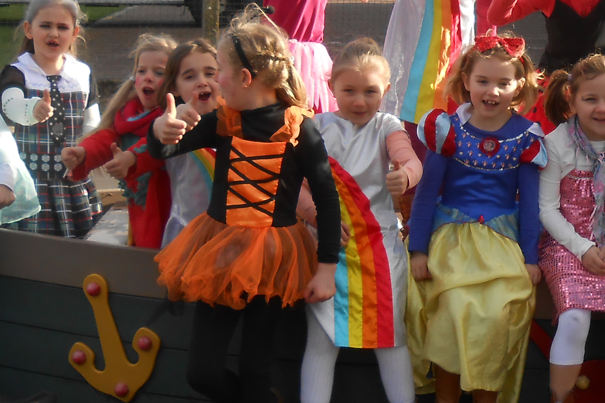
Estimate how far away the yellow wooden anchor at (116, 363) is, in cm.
313.3
